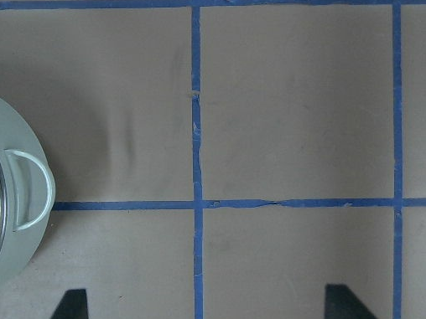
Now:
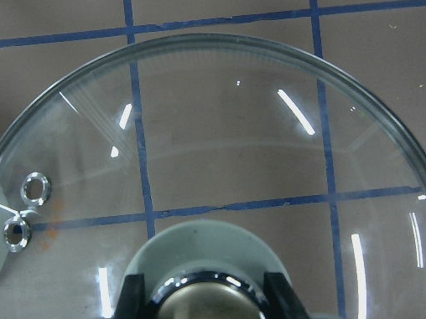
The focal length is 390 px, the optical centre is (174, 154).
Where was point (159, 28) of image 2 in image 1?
[228, 3]
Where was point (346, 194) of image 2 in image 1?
[414, 200]
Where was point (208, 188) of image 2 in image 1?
[264, 181]
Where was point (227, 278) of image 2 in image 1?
moved
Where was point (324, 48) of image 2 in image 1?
[404, 40]
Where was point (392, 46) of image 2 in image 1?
out of view
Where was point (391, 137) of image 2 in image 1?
out of view
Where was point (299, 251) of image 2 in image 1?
[357, 257]
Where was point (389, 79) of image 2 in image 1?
out of view
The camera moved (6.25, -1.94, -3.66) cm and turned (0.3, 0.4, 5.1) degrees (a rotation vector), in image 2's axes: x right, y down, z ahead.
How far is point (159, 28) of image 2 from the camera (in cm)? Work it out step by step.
Match in image 1: (228, 3)
Lens distortion: small
Corrected for the turn = (228, 3) rotated by (-0.3, -0.4, -5.1) degrees = (212, 1)
Shift in x = 212 - 159 = 53 px
Pixels from centre = 212 - 174 = 38 px
Depth = (focal length × move right - pixels from centre × move ahead) / shift = (390 × 6.25 - 38 × (-3.66)) / 53 = (2437.5 - (-139.08)) / 53 = 2576.58 / 53 = 48.6 cm
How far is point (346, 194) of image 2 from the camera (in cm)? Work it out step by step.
Match in image 1: (414, 200)
Lens distortion: small
Corrected for the turn = (414, 200) rotated by (-0.3, -0.4, -5.1) degrees = (414, 181)
Shift in x = 414 - 346 = 68 px
Pixels from centre = 414 - 174 = 240 px
Depth = (focal length × move right - pixels from centre × move ahead) / shift = (390 × 6.25 - 240 × (-3.66)) / 68 = (2437.5 - (-878.4)) / 68 = 3315.9 / 68 = 48.8 cm
